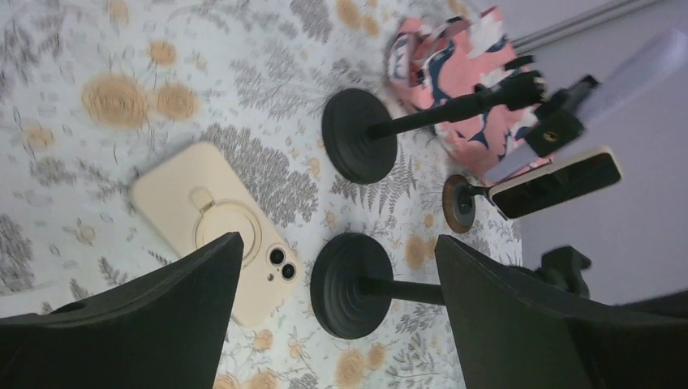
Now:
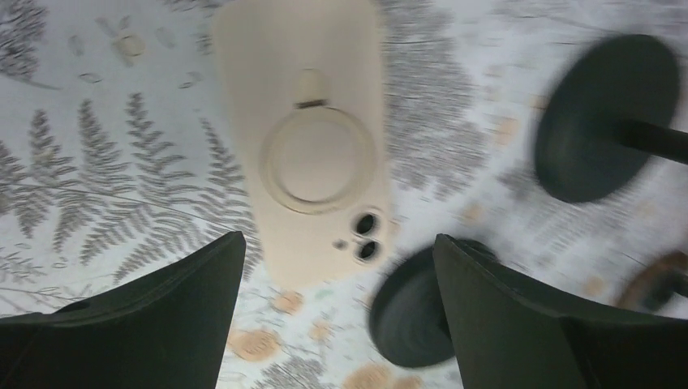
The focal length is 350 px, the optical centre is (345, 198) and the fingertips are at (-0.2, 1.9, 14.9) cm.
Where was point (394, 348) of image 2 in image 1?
[347, 326]
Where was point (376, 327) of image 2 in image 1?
[327, 319]
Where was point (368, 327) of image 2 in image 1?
[323, 325]
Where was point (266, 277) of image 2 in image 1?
[240, 330]
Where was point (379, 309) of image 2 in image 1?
[320, 306]
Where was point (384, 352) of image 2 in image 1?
[343, 333]
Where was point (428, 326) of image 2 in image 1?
[353, 294]
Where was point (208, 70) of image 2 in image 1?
[138, 222]
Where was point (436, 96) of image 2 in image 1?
[267, 168]
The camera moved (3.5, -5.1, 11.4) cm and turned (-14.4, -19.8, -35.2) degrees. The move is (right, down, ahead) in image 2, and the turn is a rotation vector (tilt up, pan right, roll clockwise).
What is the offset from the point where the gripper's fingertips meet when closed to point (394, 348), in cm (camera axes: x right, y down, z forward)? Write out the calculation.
Match in image 1: (347, 326)
Lens distortion: small
Corrected for the turn = (347, 326) rotated by (14.4, 19.8, 35.2) degrees = (414, 254)
Disparity in y = 254 - 348 = -94 px
Pixels from centre = 254 - 198 = 56 px
Depth = (focal length * move down - pixels from centre * move ahead) / disparity = (350 * (-5.1) - 56 * 11.4) / (-94) = (-1785 - 638.4) / (-94) = -2423.4 / (-94) = 25.8 cm
Right of the camera: about 3.6 cm
Down from the camera: about 11.2 cm
Offset = (right, down, depth) - fingertips = (3.6, 11.2, 25.8) - (-0.2, 1.9, 14.9) = (3.8, 9.3, 10.9) cm
If I closed now, would that point be between the fingertips? no
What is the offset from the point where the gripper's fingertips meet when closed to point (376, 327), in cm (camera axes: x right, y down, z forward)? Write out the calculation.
Match in image 1: (327, 319)
Lens distortion: small
Corrected for the turn = (327, 319) rotated by (14.4, 19.8, 35.2) degrees = (402, 237)
Disparity in y = 237 - 327 = -90 px
Pixels from centre = 237 - 198 = 39 px
Depth = (focal length * move down - pixels from centre * move ahead) / disparity = (350 * (-5.1) - 39 * 11.4) / (-90) = (-1785 - 444.6) / (-90) = -2229.6 / (-90) = 24.8 cm
Right of the camera = (x - centre x) * depth / focal length = (376 - 345) * 24.8 / 350 = 2.2 cm
Down from the camera = (y - centre y) * depth / focal length = (327 - 198) * 24.8 / 350 = 9.1 cm
Offset = (right, down, depth) - fingertips = (2.2, 9.1, 24.8) - (-0.2, 1.9, 14.9) = (2.4, 7.2, 9.9) cm
If I closed now, would that point be between the fingertips? no
